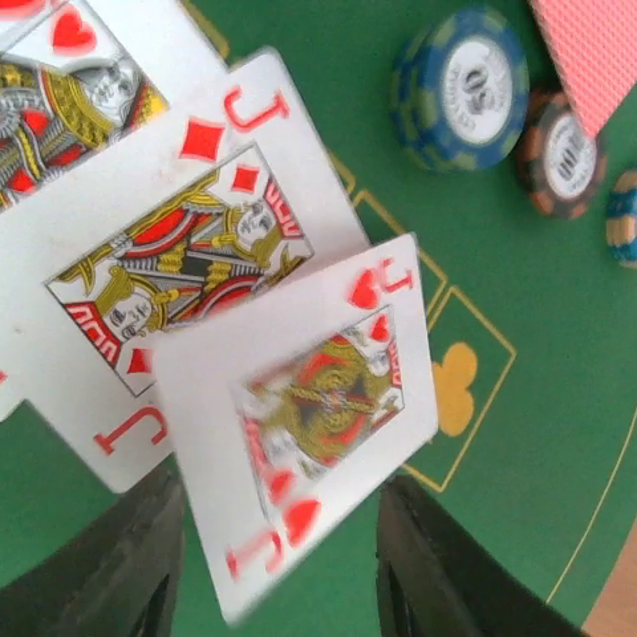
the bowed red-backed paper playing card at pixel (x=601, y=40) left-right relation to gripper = Right.
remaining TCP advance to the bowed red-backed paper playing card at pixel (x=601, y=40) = 4.8 in.
